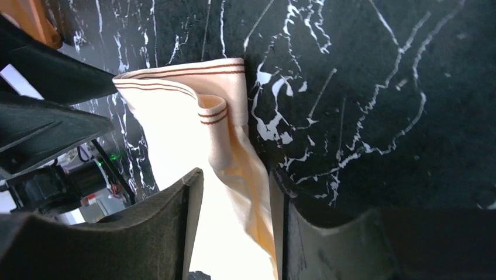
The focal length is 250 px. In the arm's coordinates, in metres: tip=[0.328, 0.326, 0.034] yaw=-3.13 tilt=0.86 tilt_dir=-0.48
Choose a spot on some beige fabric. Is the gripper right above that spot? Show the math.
Beige fabric: pixel (186, 100)
Where the gripper would land: (235, 172)
Error right in the image ≈ -0.048 m
Error up in the image ≈ 0.033 m
Image right, in the arm's axes = (cos(yaw), sin(yaw)) = (cos(-3.13), sin(-3.13)) = (-1.000, -0.012)
Image up, in the arm's axes = (-sin(yaw), cos(yaw)) = (0.012, -1.000)
Move = error right × image right + error up × image up = -0.048 × (-1.000, -0.012) + 0.033 × (0.012, -1.000) = (0.048, -0.032) m
Target = tip + move = (0.328, 0.326) + (0.048, -0.032) = (0.376, 0.294) m
Length of the move = √(0.048² + (-0.032)²) = 0.058 m
Lined up (within 0.02 m)? 0.058 ≥ 0.02, so no
